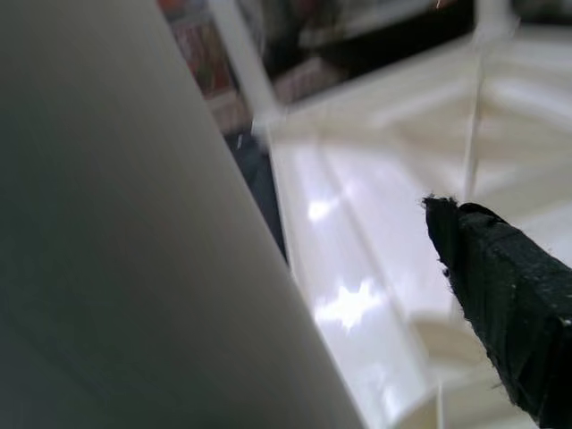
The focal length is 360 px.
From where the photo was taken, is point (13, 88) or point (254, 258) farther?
point (254, 258)

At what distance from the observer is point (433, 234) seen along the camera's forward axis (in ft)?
0.30

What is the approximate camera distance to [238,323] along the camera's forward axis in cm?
6.1

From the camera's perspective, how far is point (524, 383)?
0.07m

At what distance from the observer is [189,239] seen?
0.06m

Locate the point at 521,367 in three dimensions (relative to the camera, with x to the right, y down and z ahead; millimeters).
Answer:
(44, 29, 66)

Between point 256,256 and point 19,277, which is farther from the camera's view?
point 256,256

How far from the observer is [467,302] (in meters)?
0.08

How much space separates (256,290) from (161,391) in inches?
0.89

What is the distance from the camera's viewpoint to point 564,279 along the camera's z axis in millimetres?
65

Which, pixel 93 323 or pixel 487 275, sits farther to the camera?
pixel 487 275

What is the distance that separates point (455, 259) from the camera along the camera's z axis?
0.08m

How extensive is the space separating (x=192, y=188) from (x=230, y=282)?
0.68 inches

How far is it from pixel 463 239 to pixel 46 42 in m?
0.09

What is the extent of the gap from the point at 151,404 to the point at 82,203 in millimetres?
35

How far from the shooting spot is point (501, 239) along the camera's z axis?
7.9 centimetres

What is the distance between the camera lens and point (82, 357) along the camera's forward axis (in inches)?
2.10

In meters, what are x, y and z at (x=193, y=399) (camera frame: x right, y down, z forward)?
(-0.016, 0.032, 0.061)

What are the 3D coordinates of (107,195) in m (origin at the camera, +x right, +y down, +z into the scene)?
(-0.025, -0.002, 0.050)

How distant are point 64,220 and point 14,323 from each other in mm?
16

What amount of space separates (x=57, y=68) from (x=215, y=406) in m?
0.06
